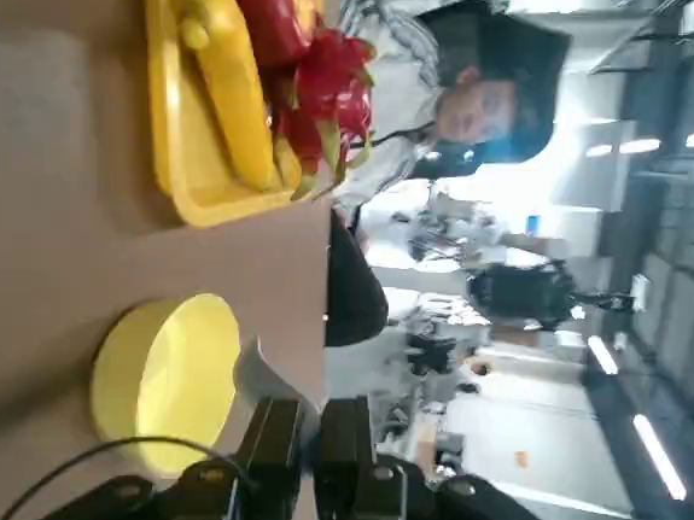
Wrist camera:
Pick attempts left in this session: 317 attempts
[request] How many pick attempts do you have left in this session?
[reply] I have 317 pick attempts left in this session.
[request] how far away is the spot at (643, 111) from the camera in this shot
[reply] ~554.7 cm.
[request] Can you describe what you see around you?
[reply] I see a brownish tabletop with some colourful produce and tableware on it, and my dark gripper is holding something grey. Someone with long dark hair is by the table, and behind them is a bright, cluttered room with ceiling lights. The view is turned on its side.
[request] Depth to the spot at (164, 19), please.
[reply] ~27.8 cm.
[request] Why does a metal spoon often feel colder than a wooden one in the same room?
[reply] Metal conducts heat away from the hand faster than wood does.
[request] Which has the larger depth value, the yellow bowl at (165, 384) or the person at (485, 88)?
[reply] The person.
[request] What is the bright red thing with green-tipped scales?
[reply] It looks like a dragon fruit.
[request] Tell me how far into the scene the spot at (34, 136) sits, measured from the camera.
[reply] ~23.6 cm.
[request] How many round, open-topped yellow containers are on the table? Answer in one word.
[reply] One
